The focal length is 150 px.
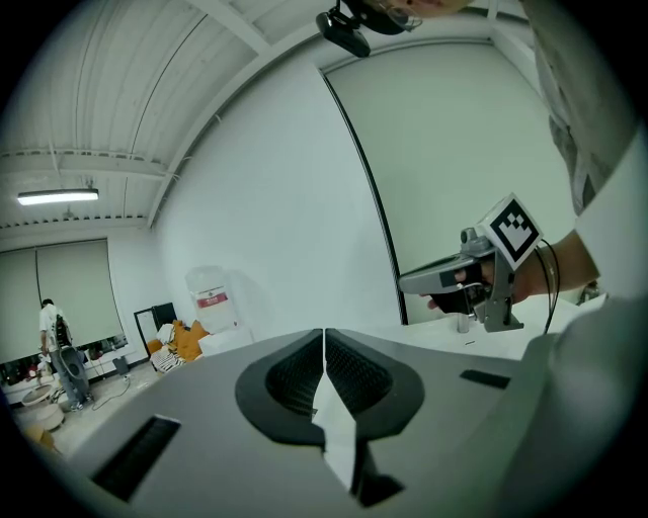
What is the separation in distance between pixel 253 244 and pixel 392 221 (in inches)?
32.18

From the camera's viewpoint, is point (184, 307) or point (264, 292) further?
point (184, 307)

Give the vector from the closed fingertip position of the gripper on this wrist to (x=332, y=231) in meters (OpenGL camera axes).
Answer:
(0.029, 0.173, -0.583)

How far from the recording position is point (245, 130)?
885 millimetres

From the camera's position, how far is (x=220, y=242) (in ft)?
3.53

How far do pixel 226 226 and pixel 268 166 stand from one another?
554mm

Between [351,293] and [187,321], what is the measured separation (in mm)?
2537

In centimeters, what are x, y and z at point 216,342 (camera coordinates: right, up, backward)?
(-70.4, -55.5, -79.6)

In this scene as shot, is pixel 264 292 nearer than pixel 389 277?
No

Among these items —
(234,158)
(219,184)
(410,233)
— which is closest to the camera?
(410,233)

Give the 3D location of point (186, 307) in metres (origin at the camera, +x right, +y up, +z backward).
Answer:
(-1.924, -0.698, -1.656)

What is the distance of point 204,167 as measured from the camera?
1156 mm

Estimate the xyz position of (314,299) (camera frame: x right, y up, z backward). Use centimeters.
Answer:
(-5.3, -22.1, -77.0)

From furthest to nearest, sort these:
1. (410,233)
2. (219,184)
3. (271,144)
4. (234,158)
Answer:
(219,184), (234,158), (271,144), (410,233)

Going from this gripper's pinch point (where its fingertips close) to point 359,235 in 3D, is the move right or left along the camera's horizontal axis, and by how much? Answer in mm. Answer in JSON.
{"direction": "right", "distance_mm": 144}

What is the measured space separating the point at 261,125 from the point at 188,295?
2062mm

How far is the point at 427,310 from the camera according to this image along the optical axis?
26.71 inches

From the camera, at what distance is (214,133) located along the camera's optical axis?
3.532ft

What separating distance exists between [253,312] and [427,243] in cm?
114.5

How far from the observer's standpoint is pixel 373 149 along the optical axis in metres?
0.72

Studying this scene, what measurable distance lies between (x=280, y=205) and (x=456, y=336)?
1025 millimetres

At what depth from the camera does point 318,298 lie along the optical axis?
75.9 cm

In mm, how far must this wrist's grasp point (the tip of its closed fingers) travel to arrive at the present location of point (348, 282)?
588

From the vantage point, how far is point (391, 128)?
2.166ft

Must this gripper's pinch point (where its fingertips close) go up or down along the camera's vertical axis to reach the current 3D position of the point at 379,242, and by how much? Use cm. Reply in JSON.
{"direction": "up", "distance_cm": 11.6}

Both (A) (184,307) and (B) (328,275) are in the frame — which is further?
(A) (184,307)

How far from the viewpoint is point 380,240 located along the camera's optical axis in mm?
613
